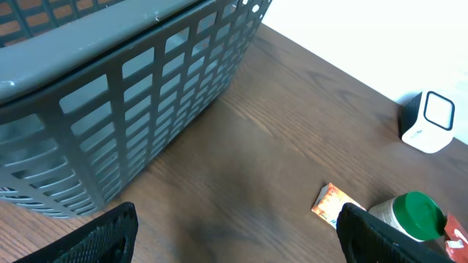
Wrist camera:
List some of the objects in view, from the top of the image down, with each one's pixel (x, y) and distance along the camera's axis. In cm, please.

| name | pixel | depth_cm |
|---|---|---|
| gray plastic basket | [88, 101] | 12.4 |
| white cube device | [427, 120] | 50.4 |
| small orange white box | [330, 200] | 36.4 |
| green-lidded white jar | [414, 214] | 32.9 |

